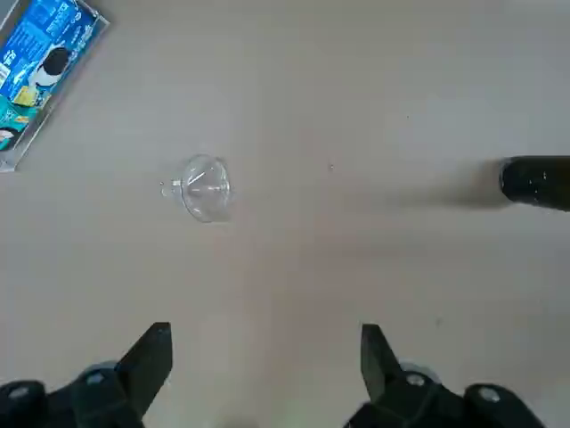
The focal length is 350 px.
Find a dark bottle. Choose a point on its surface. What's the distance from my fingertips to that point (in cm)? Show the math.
Where the fingertips would meet: pixel (268, 331), depth ≈ 15.6 cm
Dark bottle: pixel (533, 180), depth ≈ 55.0 cm
Forward = object depth − fingertip depth = 55.0 − 15.6 = 39.4 cm
Right of the fingertips ≈ 40.4 cm
Down from the fingertips ≈ -11.2 cm
Distance = √(forward² + right² + down²) = √(39.4² + 40.4² + (-11.2)²) = 57.5 cm
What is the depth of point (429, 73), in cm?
60.0
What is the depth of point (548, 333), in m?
0.690
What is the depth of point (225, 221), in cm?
63.5
